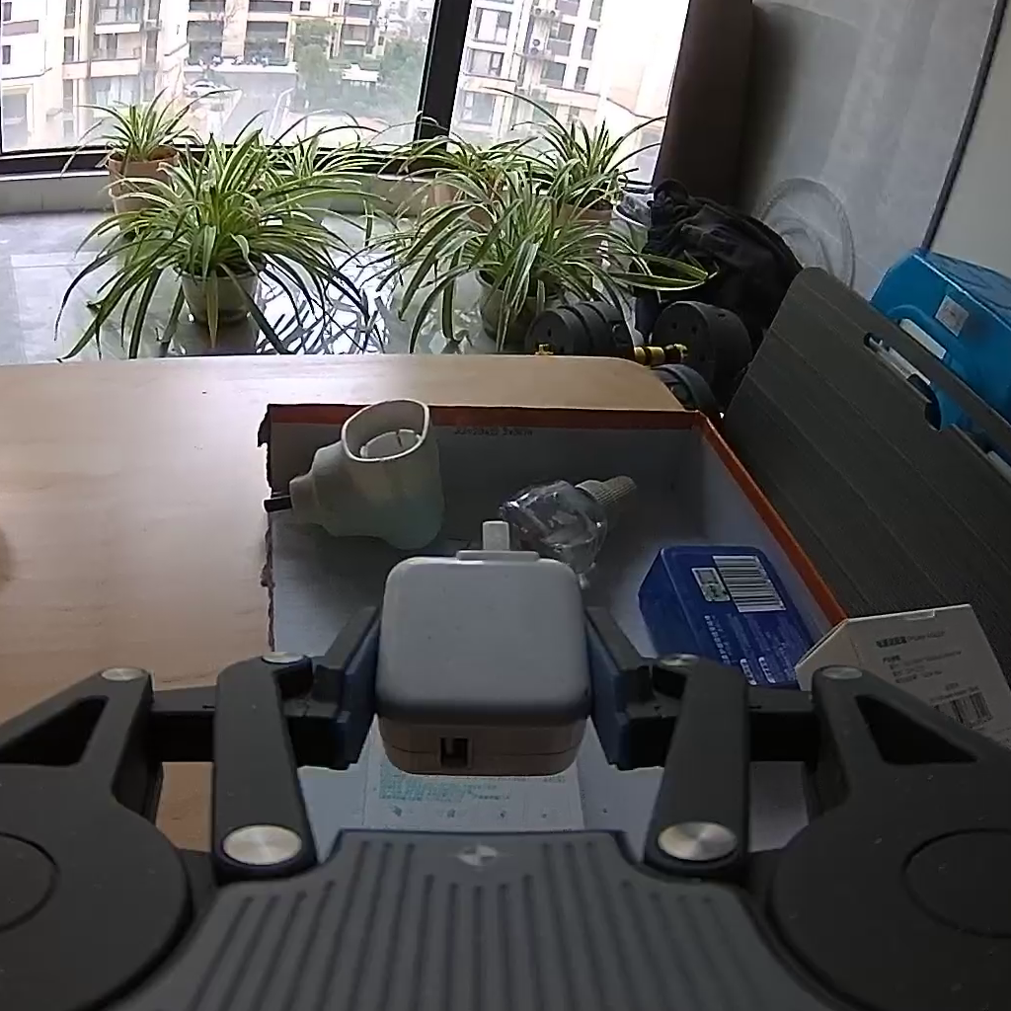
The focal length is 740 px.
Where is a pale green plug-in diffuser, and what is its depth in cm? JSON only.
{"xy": [384, 475], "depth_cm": 29.3}
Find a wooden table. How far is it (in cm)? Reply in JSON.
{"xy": [73, 534], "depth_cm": 30.4}
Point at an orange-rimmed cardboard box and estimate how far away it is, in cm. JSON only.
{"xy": [669, 488], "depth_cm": 38.9}
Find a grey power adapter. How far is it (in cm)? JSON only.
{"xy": [483, 638], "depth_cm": 13.0}
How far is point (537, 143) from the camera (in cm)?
164.7
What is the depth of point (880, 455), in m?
0.739
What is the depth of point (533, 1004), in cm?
4.1
